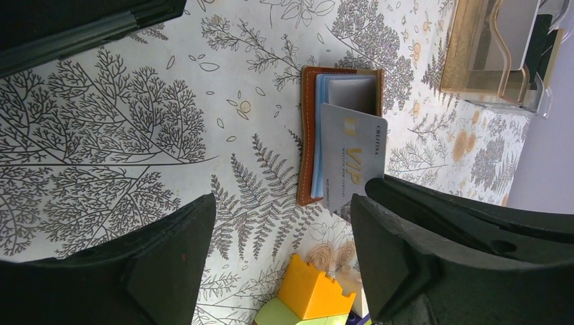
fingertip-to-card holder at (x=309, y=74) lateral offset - 1.7 cm to the right
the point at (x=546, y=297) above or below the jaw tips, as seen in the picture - below
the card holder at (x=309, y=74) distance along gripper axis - 9.5 cm
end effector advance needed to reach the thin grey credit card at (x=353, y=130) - 5.1 cm
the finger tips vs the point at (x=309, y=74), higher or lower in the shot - lower
